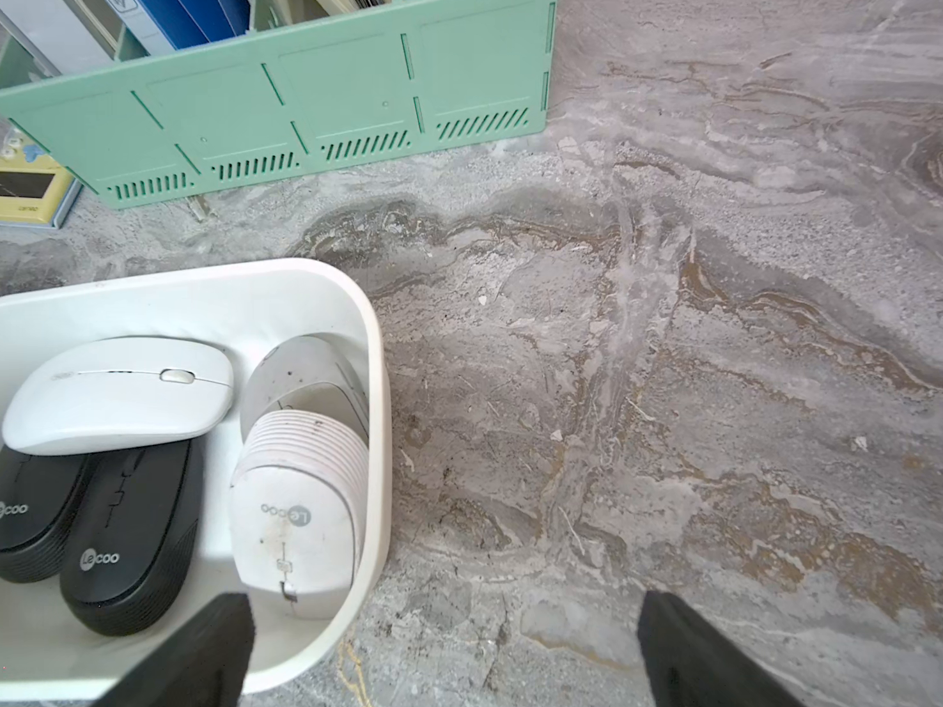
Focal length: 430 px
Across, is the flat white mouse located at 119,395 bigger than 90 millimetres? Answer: No.
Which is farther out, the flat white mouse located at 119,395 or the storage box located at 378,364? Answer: The flat white mouse.
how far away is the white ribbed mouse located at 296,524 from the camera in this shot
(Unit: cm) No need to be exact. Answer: 17 centimetres.
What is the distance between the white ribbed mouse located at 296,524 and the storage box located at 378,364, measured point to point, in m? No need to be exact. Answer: 0.07 metres.
